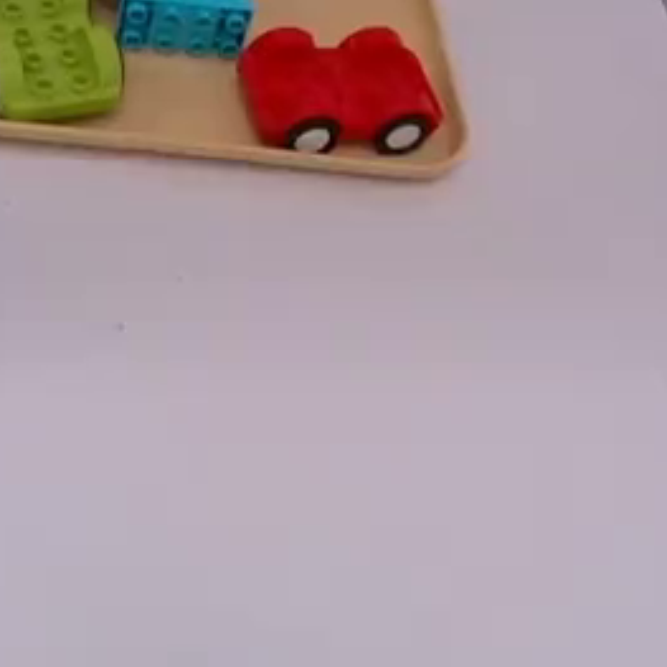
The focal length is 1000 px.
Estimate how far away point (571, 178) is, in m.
0.519
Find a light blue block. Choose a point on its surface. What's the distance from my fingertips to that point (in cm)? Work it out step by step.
Where the fingertips would meet: pixel (299, 617), depth ~ 9.5 cm
Light blue block: pixel (196, 13), depth ~ 47.0 cm
Forward = object depth - fingertip depth = 47.0 - 9.5 = 37.5 cm
Right of the fingertips ~ -4.6 cm
Down from the fingertips ~ -14.7 cm
Distance = sqrt(forward**2 + right**2 + down**2) = sqrt(37.5**2 + (-4.6)**2 + (-14.7)**2) = 40.5 cm
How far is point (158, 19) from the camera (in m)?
0.470
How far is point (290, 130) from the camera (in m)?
0.452
